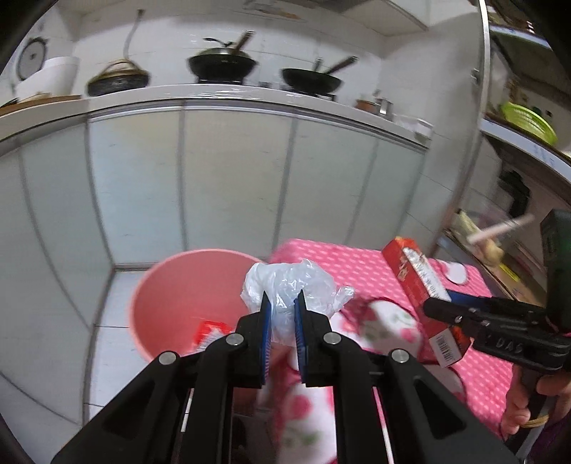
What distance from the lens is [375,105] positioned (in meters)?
0.986

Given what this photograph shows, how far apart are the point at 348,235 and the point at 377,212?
201 mm

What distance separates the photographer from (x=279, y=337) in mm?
117

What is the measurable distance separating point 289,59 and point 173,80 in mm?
682

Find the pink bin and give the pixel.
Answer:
[186, 303]

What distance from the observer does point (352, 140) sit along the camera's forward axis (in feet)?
2.655

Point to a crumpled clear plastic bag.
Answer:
(293, 282)

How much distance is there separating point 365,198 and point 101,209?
1176 millimetres

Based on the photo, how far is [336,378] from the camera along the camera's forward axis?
2.43 inches

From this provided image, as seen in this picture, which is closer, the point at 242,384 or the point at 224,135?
the point at 242,384

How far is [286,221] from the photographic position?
948 millimetres

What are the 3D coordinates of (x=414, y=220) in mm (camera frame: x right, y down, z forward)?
(741, -127, 1095)

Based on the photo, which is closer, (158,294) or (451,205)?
(158,294)

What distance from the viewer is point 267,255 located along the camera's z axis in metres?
1.025

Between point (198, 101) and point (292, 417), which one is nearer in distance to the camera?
point (292, 417)

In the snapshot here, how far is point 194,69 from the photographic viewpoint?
0.660 metres

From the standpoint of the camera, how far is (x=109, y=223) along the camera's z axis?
26.96 inches

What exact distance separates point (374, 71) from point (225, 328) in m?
1.712

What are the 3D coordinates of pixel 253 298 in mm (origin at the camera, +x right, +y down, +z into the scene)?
(-19, 34, 132)
